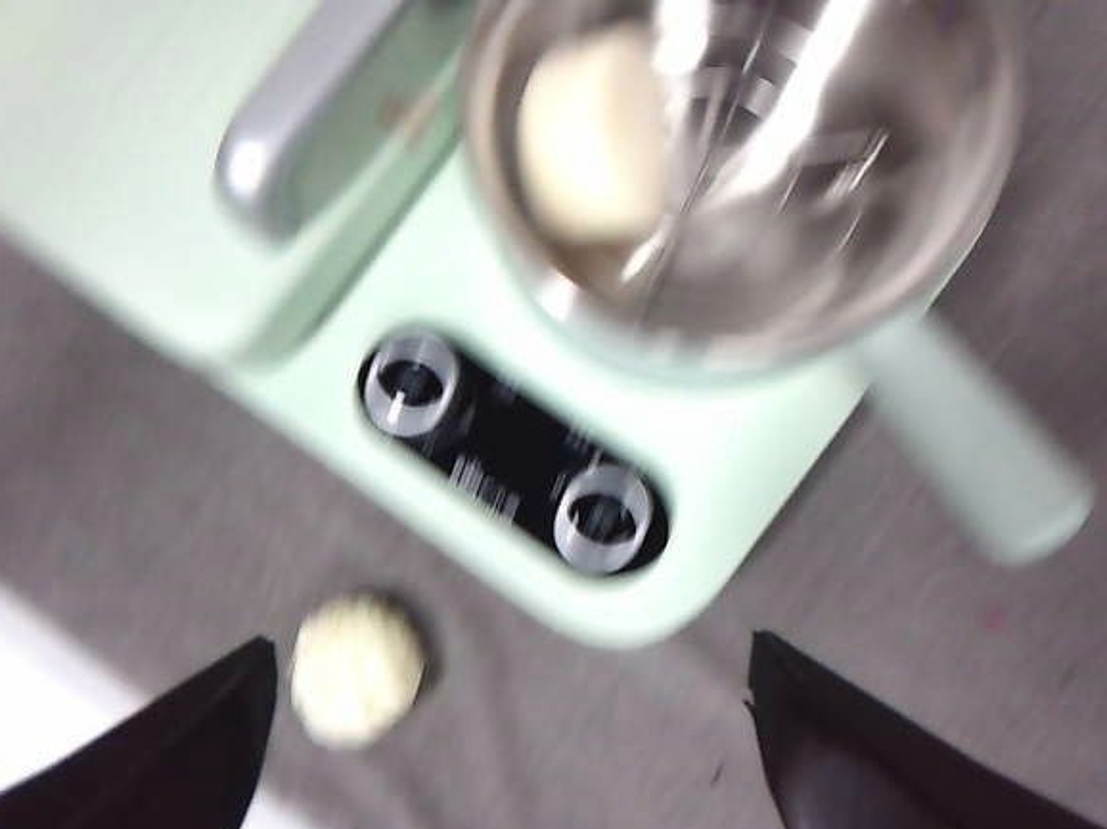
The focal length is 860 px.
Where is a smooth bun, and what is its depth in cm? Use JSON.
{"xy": [592, 134], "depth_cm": 26.1}
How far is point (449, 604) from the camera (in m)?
0.378
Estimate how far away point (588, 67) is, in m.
0.260
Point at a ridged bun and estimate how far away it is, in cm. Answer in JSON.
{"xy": [359, 667], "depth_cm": 35.1}
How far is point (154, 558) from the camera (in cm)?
38.9
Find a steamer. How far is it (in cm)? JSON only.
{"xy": [755, 288], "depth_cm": 27.0}
